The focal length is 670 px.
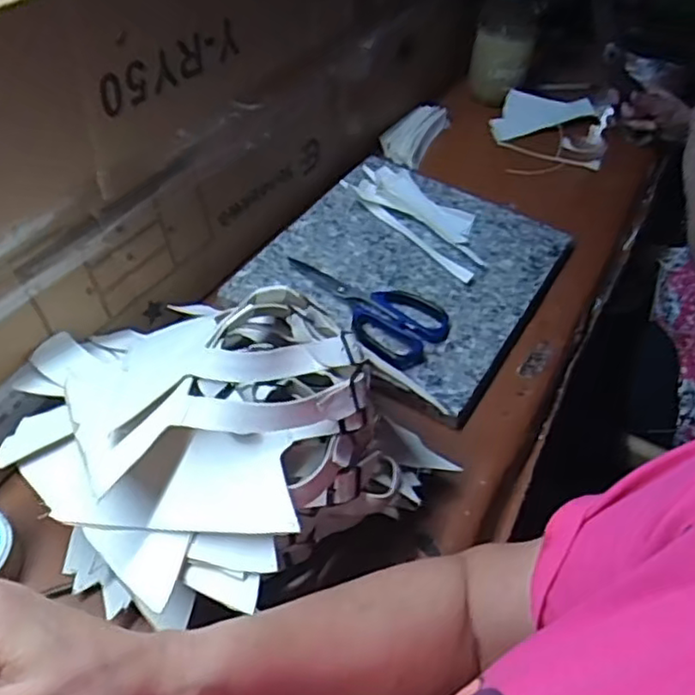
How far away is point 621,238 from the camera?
0.814 m

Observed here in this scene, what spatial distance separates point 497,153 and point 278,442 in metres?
0.651

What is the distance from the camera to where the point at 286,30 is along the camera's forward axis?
1.952ft

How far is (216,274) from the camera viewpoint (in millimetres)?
708

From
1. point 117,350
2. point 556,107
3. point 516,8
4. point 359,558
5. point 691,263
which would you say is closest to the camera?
point 359,558

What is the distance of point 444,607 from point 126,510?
202 millimetres

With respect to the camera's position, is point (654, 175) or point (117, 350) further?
point (654, 175)

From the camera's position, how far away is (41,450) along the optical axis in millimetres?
458

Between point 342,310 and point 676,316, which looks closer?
point 342,310

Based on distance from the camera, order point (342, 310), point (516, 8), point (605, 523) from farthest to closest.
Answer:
point (516, 8) → point (342, 310) → point (605, 523)

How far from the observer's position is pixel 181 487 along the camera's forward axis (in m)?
0.405

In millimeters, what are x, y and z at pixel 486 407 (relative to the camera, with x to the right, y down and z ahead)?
(126, 55, 608)

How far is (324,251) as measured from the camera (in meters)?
0.725

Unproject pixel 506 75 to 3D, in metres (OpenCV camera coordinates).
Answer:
(0.230, -0.394, 0.966)

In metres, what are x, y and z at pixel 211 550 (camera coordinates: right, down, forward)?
(-0.080, 0.119, 0.393)

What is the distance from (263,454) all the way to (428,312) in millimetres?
306

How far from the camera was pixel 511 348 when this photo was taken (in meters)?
0.652

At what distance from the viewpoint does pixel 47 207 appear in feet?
1.583

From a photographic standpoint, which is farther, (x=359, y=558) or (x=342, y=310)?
(x=342, y=310)

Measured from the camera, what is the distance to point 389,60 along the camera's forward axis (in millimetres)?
817

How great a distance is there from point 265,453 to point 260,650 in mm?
136

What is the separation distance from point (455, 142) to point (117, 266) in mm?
531

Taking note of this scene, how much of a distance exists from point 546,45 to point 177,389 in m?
0.921
